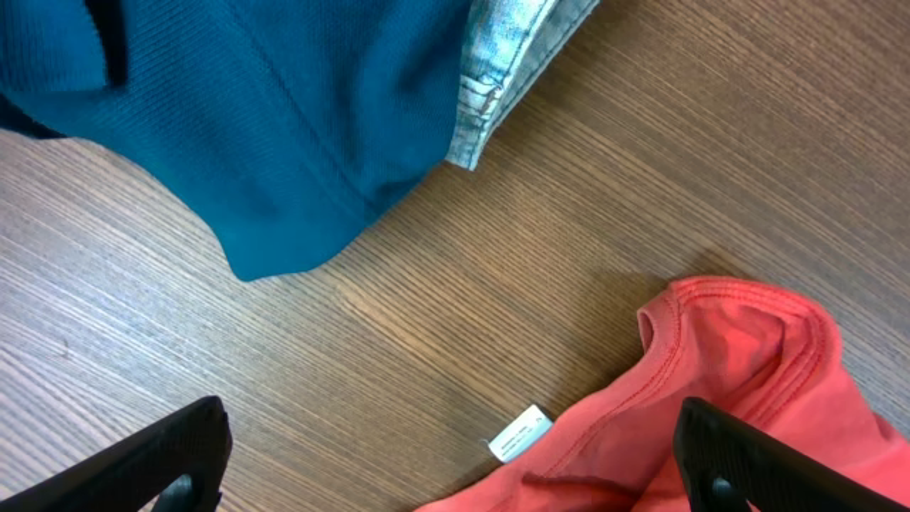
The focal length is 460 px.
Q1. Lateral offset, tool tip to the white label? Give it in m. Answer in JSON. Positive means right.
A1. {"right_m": 0.040}

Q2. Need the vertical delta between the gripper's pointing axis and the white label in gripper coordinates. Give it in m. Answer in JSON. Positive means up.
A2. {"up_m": -0.108}

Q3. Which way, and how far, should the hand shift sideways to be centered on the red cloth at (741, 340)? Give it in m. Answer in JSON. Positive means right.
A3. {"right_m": 0.136}

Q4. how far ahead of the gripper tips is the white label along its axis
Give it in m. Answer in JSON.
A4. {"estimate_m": 0.103}

